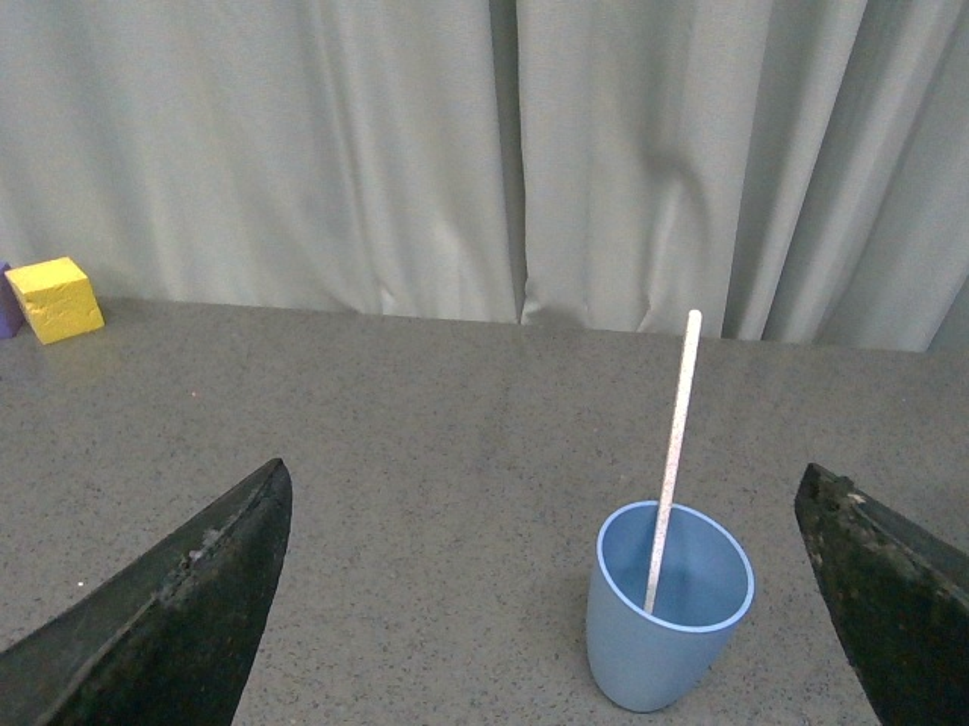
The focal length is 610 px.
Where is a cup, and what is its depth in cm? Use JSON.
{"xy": [666, 626], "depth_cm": 27.5}
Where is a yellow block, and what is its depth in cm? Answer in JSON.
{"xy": [56, 297], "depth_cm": 60.4}
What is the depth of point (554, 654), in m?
0.361
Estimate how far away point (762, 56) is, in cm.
54.0
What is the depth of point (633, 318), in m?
0.701
